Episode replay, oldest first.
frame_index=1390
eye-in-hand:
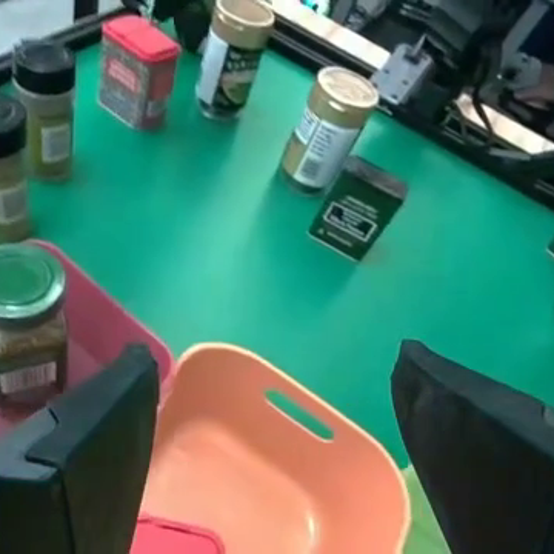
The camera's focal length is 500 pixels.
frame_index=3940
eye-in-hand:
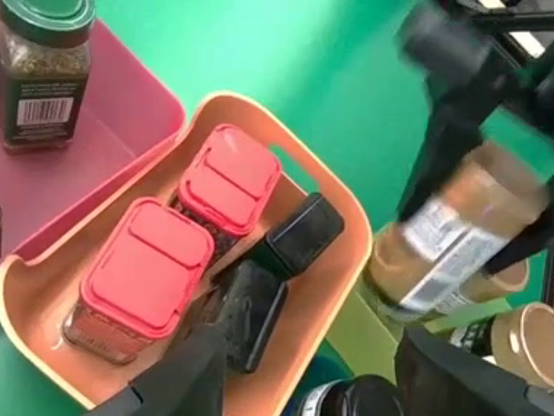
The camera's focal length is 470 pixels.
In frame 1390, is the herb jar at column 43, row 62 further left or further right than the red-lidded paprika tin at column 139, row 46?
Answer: left
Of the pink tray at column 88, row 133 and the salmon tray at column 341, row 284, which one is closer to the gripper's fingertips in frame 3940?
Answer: the salmon tray
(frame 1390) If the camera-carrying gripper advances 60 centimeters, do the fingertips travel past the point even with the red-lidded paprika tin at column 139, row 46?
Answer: yes
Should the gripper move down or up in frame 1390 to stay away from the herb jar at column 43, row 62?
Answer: down
